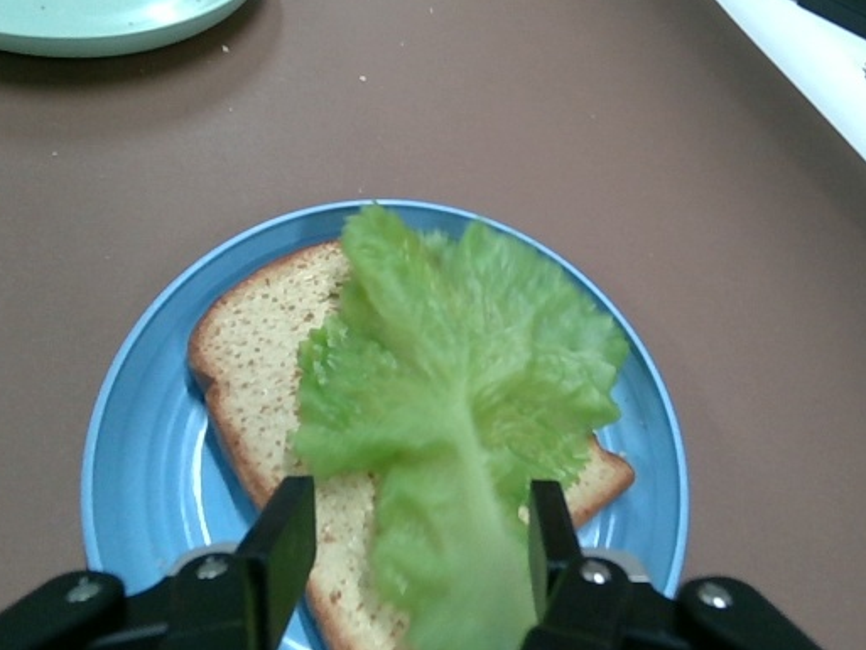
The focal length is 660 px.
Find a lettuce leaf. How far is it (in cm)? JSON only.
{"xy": [456, 373], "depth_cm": 20.5}
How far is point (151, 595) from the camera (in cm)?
11.5
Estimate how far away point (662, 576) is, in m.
0.208
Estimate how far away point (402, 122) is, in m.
0.333
